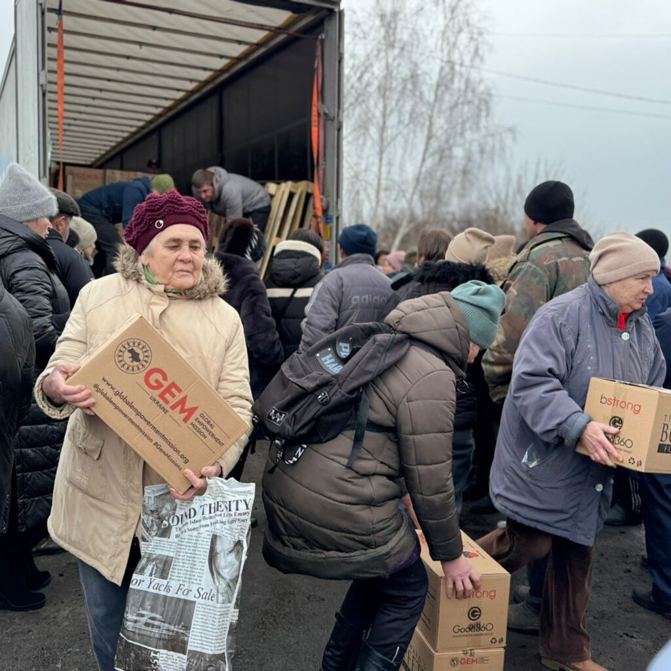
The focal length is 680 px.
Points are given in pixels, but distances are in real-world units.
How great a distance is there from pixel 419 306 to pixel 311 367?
43 centimetres

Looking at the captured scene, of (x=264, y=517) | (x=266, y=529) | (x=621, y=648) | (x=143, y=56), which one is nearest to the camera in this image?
(x=266, y=529)

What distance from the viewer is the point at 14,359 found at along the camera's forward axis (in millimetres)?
2365

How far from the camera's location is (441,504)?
227 cm

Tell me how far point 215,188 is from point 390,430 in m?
5.50

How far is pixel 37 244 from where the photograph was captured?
3391mm

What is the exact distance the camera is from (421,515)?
229 cm

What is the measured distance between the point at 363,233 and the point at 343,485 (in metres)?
2.89

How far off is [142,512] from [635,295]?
83.6 inches

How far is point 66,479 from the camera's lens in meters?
2.24

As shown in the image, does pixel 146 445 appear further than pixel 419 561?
No

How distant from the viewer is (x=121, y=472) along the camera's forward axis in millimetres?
2174

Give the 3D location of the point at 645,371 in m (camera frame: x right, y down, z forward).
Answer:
(1.37, 0.16, 2.99)

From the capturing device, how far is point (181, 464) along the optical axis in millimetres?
2070

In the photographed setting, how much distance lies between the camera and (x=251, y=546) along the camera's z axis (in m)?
4.20

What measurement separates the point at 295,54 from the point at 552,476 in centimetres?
602

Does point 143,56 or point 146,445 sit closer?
point 146,445

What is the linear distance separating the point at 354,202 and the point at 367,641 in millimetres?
23472

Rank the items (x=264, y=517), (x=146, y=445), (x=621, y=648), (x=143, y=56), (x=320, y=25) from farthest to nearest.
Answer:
(x=143, y=56) → (x=320, y=25) → (x=264, y=517) → (x=621, y=648) → (x=146, y=445)

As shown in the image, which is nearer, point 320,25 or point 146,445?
point 146,445

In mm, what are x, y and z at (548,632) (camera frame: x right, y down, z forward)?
(961, 1340, 3061)

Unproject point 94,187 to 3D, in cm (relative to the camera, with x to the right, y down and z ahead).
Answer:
(-343, -210, 962)

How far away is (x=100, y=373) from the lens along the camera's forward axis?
198cm
